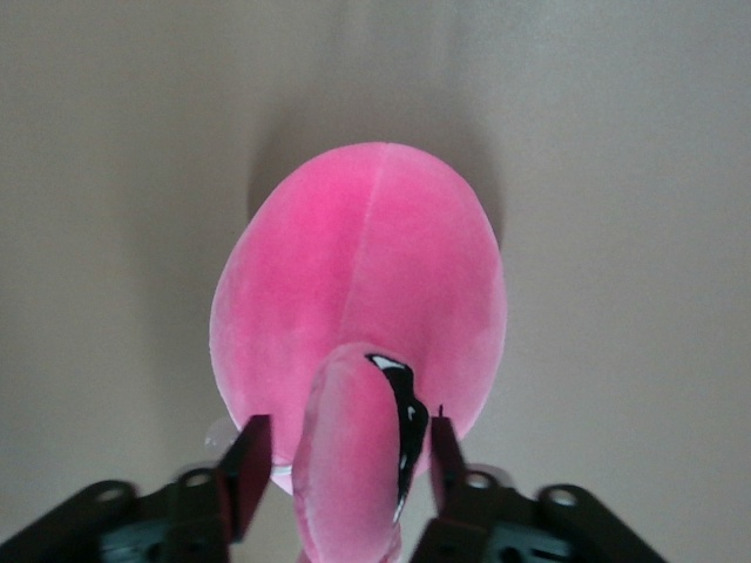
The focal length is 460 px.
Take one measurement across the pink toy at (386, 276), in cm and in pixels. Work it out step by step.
Actual span ~ 14.9 cm
Edge pixels: (274, 477), (449, 166)
Span in the image = sqrt((449 - 274)**2 + (477 - 166)**2) = 357 px
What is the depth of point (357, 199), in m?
0.17
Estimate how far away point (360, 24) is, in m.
0.22
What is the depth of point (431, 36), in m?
0.22
